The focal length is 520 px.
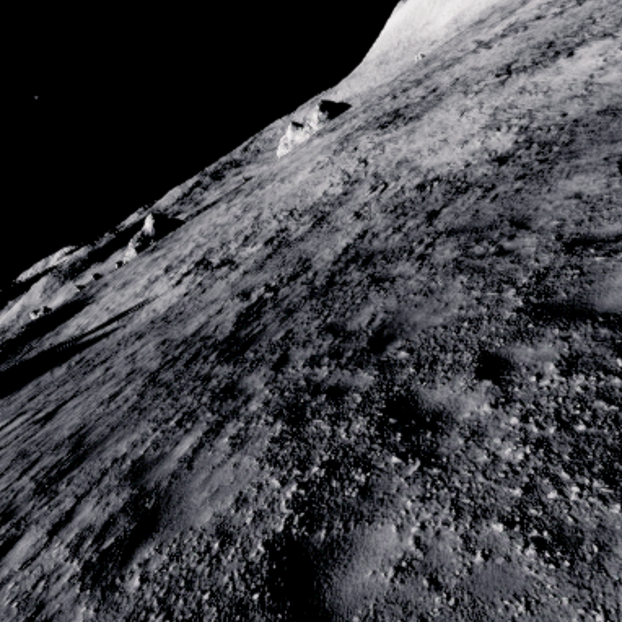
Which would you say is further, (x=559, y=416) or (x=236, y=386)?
(x=236, y=386)

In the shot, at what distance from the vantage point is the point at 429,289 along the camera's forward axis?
9.14 m

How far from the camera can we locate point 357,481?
15.8ft

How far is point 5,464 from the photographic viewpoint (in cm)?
1114

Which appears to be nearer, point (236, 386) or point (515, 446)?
point (515, 446)

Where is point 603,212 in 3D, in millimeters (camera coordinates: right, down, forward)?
(4399, -1520, 8663)

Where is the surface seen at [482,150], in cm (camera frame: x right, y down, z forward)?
(586, -565, 1923)

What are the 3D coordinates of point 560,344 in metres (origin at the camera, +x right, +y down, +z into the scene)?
(2.42, 0.33, 5.55)

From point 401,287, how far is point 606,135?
7.10 meters

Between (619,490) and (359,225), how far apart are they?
626 inches

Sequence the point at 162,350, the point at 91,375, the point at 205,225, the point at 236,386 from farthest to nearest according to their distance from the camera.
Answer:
the point at 205,225 → the point at 91,375 → the point at 162,350 → the point at 236,386

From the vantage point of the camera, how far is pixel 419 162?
2385cm

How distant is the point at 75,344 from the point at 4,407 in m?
12.0

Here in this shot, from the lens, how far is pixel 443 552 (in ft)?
12.0

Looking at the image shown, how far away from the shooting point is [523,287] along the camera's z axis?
7358 mm

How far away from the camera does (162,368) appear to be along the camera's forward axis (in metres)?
13.0

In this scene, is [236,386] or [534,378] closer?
[534,378]

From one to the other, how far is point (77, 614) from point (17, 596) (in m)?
1.37

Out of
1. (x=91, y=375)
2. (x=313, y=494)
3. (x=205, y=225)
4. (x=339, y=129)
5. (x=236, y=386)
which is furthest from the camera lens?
(x=339, y=129)

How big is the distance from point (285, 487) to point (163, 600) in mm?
1507

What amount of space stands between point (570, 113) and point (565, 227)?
10.4m

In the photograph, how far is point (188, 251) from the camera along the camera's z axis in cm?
4797

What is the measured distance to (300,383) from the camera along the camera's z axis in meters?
7.73
